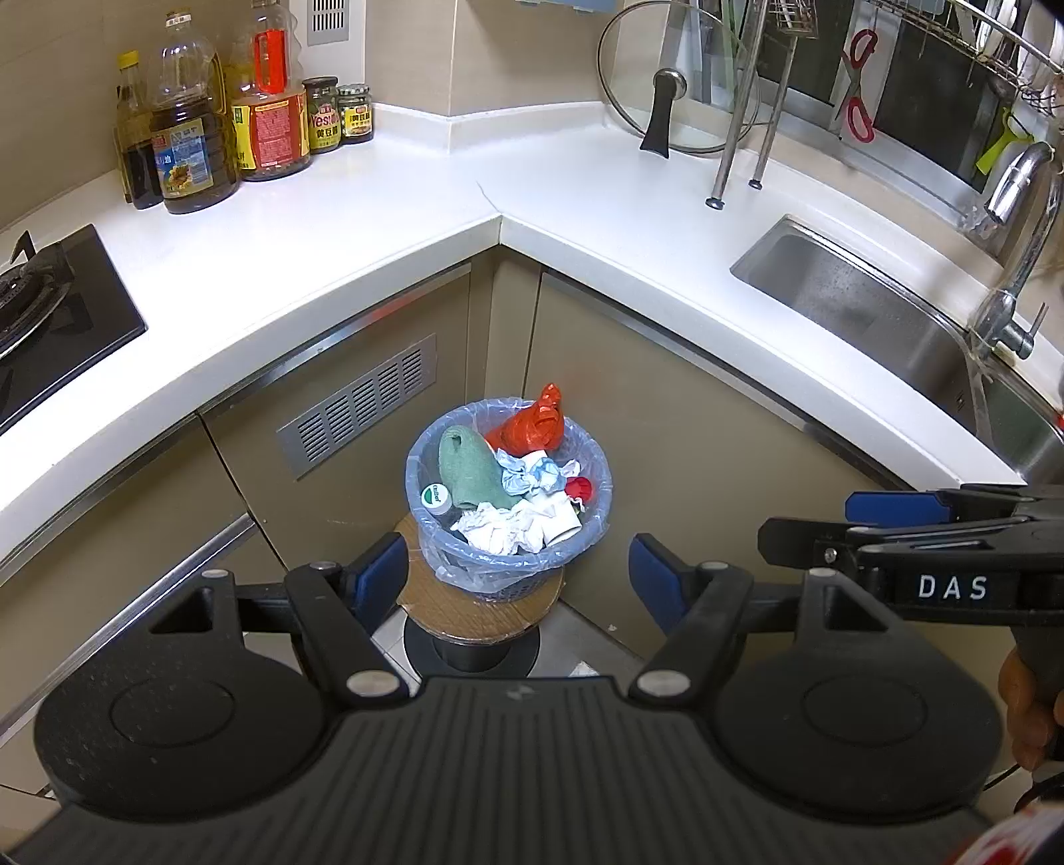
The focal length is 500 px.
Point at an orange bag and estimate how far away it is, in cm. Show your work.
Pixel: (536, 423)
Opposite edges: (519, 410), (551, 451)
Span in the image = sqrt((551 - 519)^2 + (451 - 410)^2) = 52 px
Physical span ≈ 6.4 cm
Distance = focal length * physical span / span in the image = 500 * 6.4 / 52 = 61.5 cm
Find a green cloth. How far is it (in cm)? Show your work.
Pixel: (466, 470)
Opposite edges: (447, 426), (484, 502)
Span in the image = sqrt((484 - 447)^2 + (502 - 426)^2) = 85 px
Physical span ≈ 10.1 cm
Distance = focal length * physical span / span in the image = 500 * 10.1 / 85 = 59.4 cm
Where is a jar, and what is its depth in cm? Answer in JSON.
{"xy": [324, 115], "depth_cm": 62.7}
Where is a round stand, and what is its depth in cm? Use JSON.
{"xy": [466, 609], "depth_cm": 66.4}
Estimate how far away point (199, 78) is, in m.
0.416
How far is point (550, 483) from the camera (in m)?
0.568
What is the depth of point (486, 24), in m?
0.569
